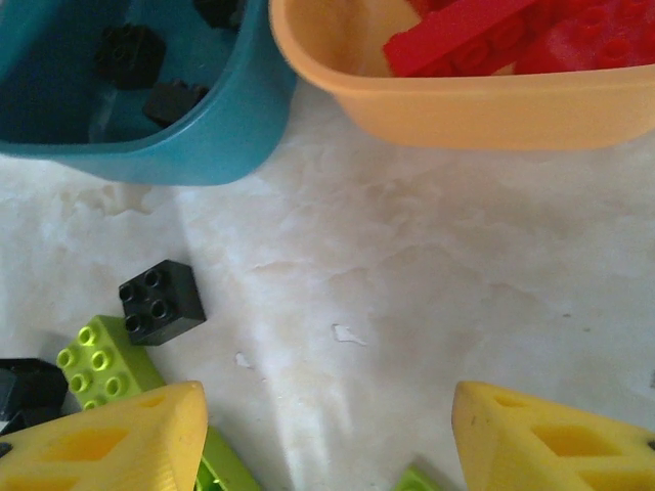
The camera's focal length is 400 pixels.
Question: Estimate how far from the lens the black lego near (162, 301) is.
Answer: 18.7 centimetres

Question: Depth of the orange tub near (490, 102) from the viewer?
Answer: 12.1 centimetres

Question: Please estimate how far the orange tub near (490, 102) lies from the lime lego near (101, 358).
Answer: 20.0 centimetres

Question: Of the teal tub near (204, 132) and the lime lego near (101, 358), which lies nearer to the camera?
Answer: the teal tub

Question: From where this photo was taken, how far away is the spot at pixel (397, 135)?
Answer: 17.1 centimetres

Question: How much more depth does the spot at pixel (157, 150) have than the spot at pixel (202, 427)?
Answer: 6.4 centimetres

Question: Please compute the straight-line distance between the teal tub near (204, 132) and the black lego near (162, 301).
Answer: 8.2 centimetres

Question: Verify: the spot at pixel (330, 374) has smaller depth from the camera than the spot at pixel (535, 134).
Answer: no

